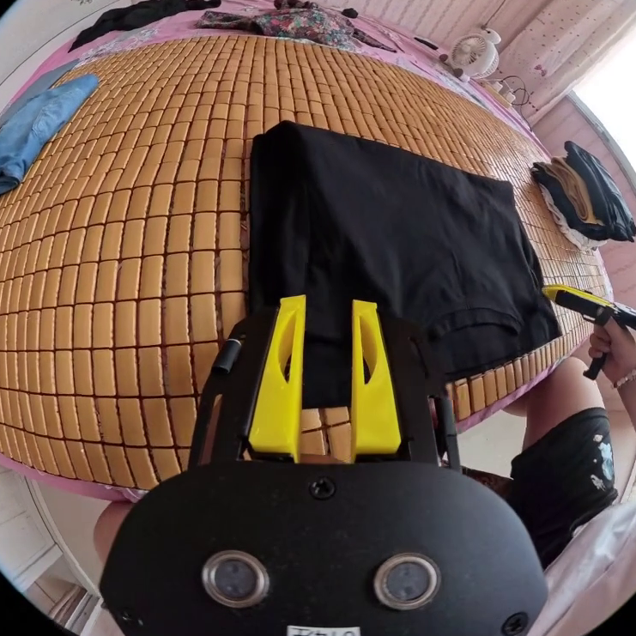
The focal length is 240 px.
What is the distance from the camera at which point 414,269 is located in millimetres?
251

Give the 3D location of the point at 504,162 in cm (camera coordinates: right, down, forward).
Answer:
(49.5, -40.5, 43.2)

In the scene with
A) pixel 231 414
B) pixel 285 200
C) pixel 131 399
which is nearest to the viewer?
pixel 231 414

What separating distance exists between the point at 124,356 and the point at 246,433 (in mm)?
173

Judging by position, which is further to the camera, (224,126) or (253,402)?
(224,126)

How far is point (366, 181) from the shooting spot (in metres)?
0.265

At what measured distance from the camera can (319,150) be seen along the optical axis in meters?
0.246

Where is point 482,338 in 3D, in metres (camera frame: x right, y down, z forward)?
(0.203, 0.029, 0.255)

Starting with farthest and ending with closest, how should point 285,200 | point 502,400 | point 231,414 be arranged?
point 502,400
point 285,200
point 231,414

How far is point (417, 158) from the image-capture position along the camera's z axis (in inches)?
12.19

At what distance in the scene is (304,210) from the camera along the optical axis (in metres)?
0.222

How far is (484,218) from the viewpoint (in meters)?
0.315

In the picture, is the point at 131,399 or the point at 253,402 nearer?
the point at 253,402

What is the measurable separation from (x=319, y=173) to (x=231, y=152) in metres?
0.110

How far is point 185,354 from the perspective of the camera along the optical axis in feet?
0.584

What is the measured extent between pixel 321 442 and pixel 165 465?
5.21 inches

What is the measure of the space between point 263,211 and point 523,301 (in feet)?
1.290

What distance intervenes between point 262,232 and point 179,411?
0.552ft

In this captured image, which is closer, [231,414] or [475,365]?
[231,414]

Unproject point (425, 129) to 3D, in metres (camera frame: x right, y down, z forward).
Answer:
(0.213, -0.377, 0.359)

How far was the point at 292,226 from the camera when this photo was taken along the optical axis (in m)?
0.214

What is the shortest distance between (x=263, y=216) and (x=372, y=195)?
0.451 feet

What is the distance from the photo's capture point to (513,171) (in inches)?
17.24
